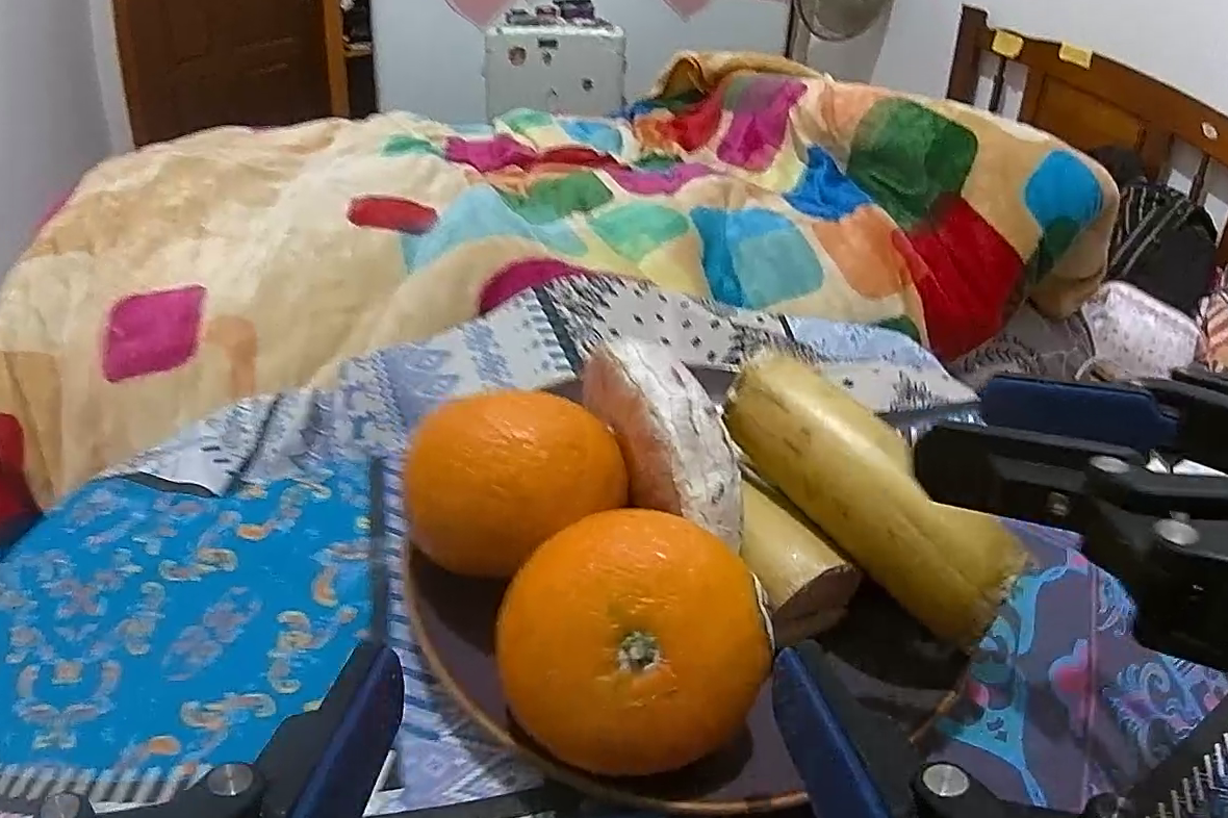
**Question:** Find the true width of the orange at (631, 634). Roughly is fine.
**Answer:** 6 centimeters.

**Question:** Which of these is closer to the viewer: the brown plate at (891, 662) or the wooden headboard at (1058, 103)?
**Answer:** The brown plate.

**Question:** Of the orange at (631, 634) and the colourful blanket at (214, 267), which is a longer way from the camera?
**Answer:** The colourful blanket.

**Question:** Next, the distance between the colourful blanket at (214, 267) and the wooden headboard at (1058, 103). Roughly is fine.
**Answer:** 157 centimeters.

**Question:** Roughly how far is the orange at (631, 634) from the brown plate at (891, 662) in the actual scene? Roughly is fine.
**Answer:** 10 centimeters.

